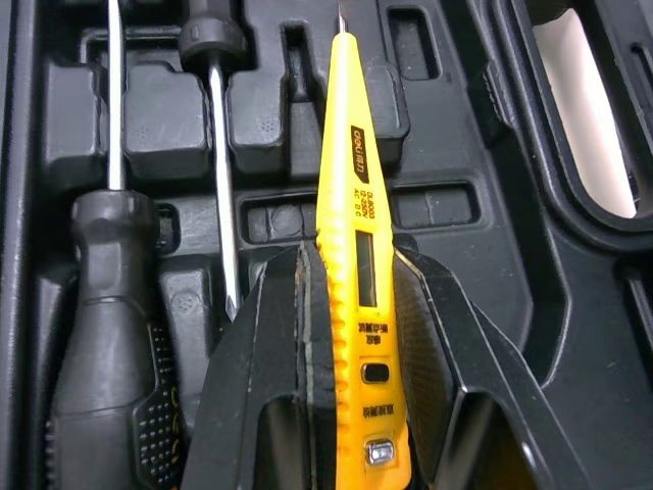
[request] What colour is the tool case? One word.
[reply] Black
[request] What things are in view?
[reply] A voltage tester held in a gripper, two screwdrivers, and a black moulded tool case.
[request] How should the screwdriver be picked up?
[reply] Grip it by the handle.
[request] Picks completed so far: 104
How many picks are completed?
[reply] So far, 104 picks have been completed.
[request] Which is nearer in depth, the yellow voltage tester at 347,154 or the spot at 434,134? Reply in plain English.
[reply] The yellow voltage tester at 347,154 is closer.
